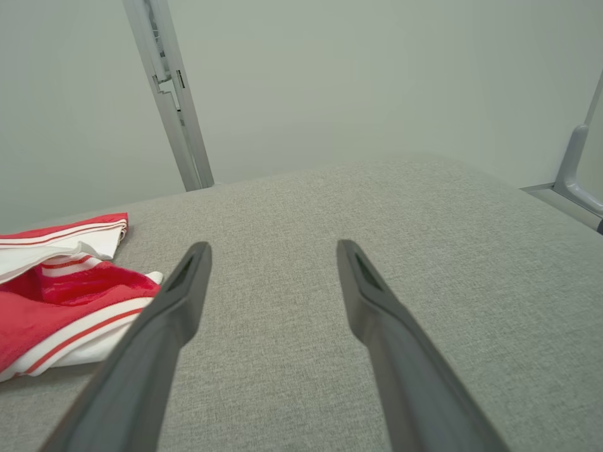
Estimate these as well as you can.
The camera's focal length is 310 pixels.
> For the log: distance between the surface at [193, 279] and the surface at [309, 177]? [meters] Number only.
0.379
> What's the camera's distance to the surface at [468, 28]? [meters] Number only.
0.687
> the depth at the surface at [447, 202]? [meters] Number only.
0.361
